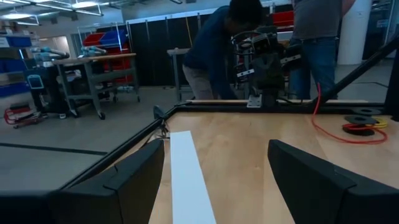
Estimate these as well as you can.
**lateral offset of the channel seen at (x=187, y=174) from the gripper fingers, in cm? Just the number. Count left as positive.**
3.1

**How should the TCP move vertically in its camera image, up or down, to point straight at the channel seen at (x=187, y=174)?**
down

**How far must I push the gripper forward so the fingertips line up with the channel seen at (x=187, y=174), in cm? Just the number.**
17.2

